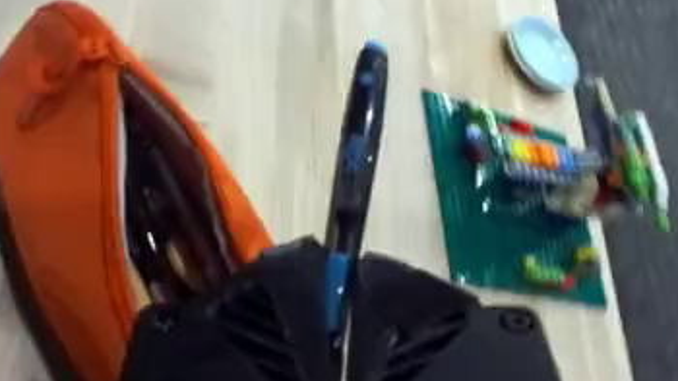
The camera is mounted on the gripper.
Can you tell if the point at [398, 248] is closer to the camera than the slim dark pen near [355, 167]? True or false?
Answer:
false
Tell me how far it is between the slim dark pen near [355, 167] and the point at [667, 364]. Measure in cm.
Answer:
215.4 centimeters
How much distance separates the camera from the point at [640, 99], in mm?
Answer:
2698 millimeters
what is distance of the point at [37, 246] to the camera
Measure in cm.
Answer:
30.2 centimeters
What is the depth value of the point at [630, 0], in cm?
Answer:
305.4 centimeters
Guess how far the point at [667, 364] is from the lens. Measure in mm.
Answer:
2057 millimeters
